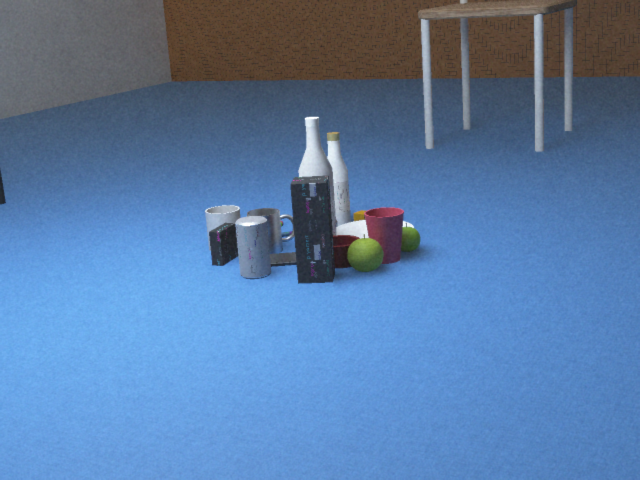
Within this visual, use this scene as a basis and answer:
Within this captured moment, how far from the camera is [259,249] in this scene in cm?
201.9

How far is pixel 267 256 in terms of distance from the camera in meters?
2.037

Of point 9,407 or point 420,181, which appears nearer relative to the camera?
point 9,407

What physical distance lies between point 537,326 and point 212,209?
0.908 m

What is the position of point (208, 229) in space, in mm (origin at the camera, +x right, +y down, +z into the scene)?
(-258, -24, 2254)

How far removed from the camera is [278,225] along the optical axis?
86.65 inches

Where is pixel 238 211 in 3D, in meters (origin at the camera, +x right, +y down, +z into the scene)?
(-0.189, -0.066, 2.252)

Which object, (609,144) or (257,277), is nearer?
(257,277)

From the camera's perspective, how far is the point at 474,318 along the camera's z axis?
5.667ft

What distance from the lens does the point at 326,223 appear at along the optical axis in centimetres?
194.6

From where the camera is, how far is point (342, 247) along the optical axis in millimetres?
2056

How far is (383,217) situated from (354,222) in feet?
1.006

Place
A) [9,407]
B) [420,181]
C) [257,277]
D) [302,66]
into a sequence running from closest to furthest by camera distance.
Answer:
[9,407]
[257,277]
[420,181]
[302,66]

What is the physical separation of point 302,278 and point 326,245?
0.086m

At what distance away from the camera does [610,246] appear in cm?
208.9

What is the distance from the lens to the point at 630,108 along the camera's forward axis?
3854 millimetres

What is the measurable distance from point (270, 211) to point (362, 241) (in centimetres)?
31.5

